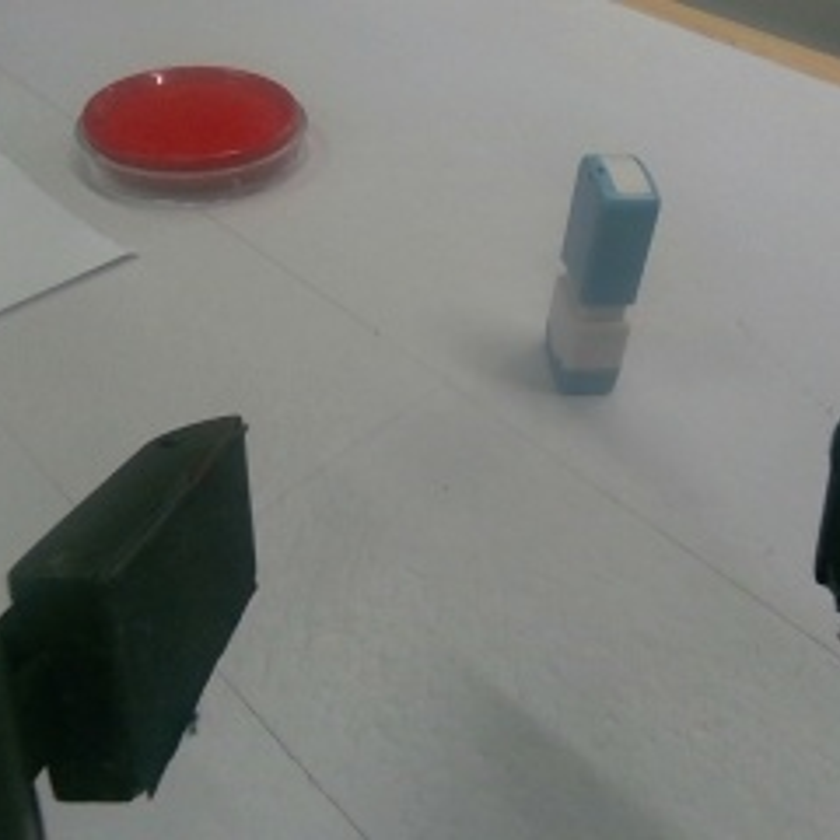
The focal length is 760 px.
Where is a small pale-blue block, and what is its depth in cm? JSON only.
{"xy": [614, 197], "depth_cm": 17.1}
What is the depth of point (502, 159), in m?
0.301
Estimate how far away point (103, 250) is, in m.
0.240
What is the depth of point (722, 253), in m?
0.267
